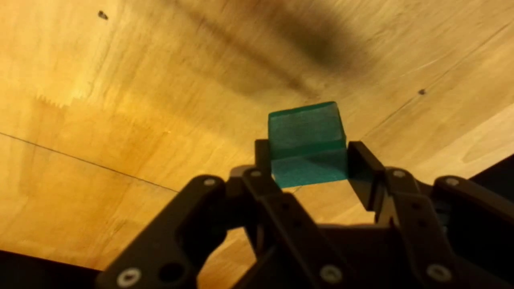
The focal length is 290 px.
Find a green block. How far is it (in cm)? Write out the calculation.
Location: (306, 131)
Edge pixels: (302, 106), (312, 183)
Apparent size = √((312 − 302)² + (183 − 106)²) = 78 px
True size ≈ 4.3 cm
Distance from the camera = focal length × true size / apparent size = 290 × 4.3 / 78 = 16.0 cm
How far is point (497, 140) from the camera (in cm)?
27.8
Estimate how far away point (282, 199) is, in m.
0.099
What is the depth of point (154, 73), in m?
0.213
